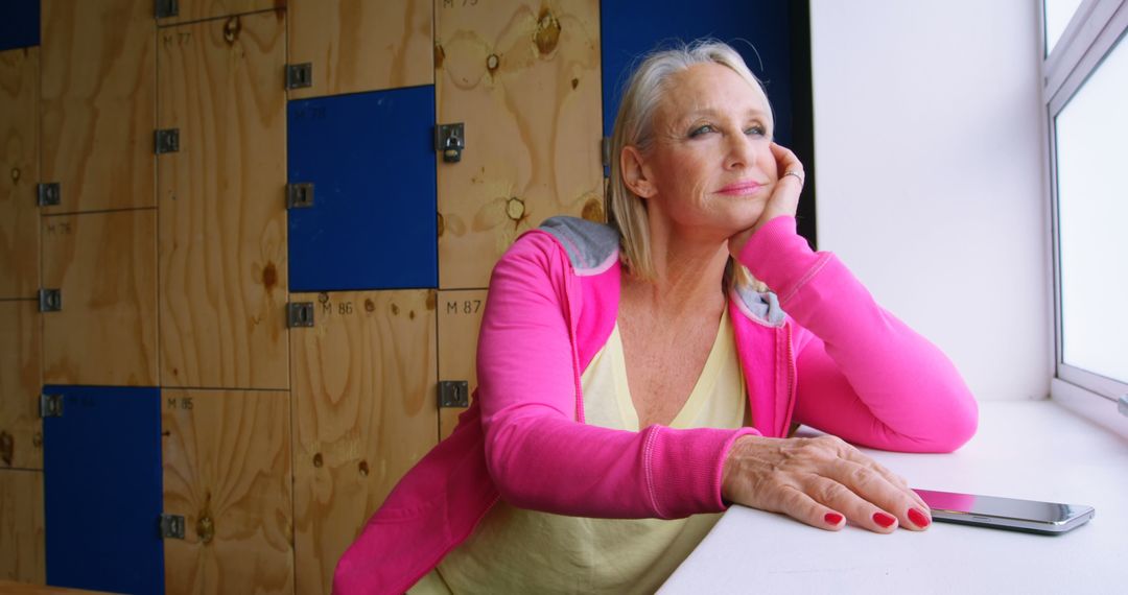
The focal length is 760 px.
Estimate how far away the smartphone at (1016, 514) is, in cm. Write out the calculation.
Edge pixels: (914, 492), (1095, 510)
Physical span across the view ≈ 15.0 cm
Span in the image = sqrt((1095 - 914)^2 + (510 - 492)^2) = 182 px
Distance = focal length * physical span / span in the image = 760 * 15.0 / 182 = 62.6 cm
